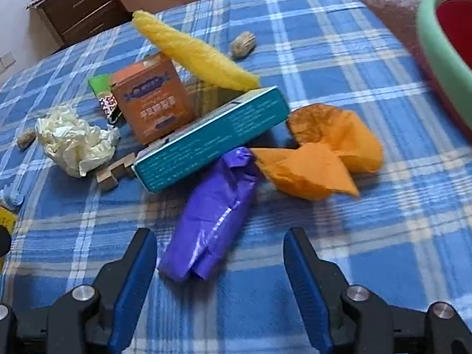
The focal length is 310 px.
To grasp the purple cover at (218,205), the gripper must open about 3.0 cm.
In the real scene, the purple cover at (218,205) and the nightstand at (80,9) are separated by 173.2 cm, point to point.
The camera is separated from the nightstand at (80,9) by 144.7 cm.
